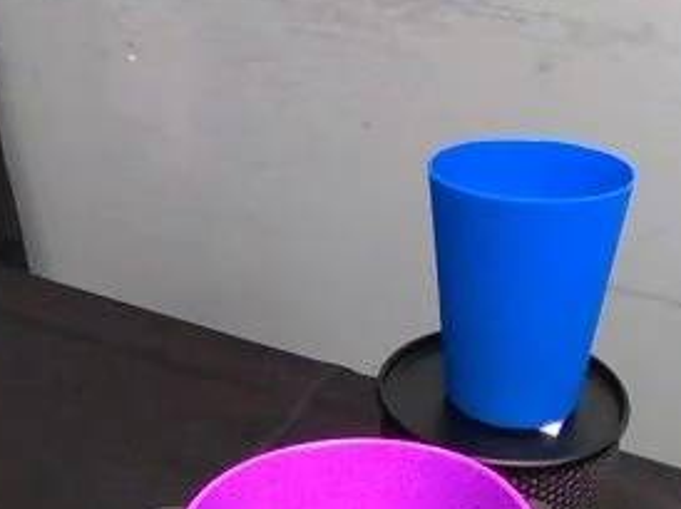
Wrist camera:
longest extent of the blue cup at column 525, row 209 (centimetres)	9.7
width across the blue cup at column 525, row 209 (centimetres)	5.1
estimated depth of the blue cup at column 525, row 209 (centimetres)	27.9
